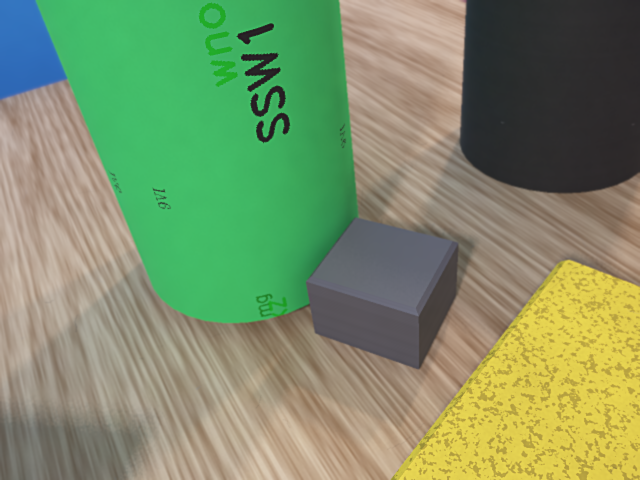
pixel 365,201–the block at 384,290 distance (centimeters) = 7.9
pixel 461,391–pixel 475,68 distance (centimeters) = 13.2
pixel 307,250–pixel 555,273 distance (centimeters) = 6.9
